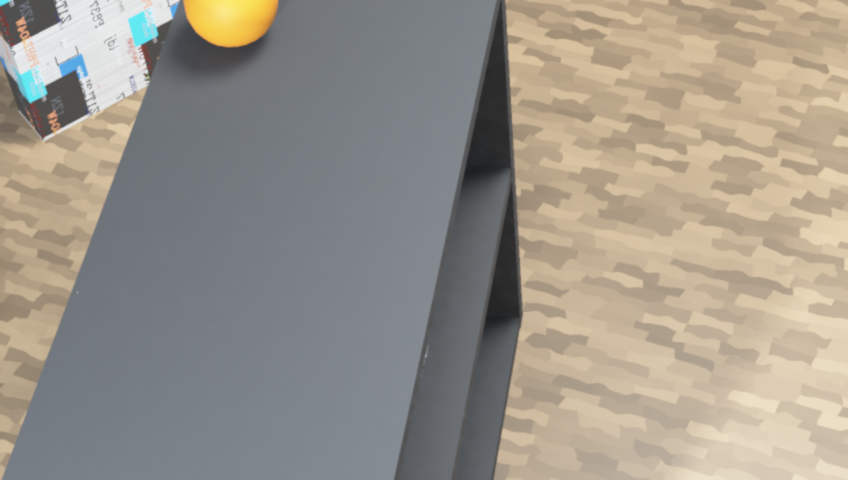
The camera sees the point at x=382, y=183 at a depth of 1.2 m.
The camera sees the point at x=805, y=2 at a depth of 1.8 m.
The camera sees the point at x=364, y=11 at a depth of 1.3 m.
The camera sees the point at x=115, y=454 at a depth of 1.1 m.
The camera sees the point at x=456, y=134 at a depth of 1.2 m.
